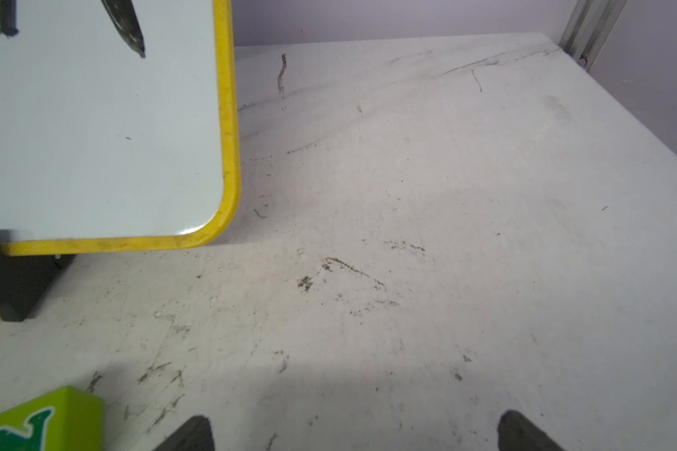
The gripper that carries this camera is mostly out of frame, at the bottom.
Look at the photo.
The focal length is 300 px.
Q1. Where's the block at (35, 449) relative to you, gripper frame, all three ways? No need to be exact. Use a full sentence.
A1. The TCP reaches the block at (35, 449) after a tool-frame translation of 10 cm left, 1 cm down and 0 cm back.

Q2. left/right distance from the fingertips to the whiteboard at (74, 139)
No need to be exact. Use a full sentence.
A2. With respect to the gripper tips, the lateral displacement of the whiteboard at (74, 139) is 12 cm left.

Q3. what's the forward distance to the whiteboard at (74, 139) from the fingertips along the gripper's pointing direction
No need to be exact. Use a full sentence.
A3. The approach depth from the fingertips to the whiteboard at (74, 139) is about 7 cm.

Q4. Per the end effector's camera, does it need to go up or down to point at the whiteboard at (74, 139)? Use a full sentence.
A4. To face the whiteboard at (74, 139) head-on, the arm should shift in its camera frame up.

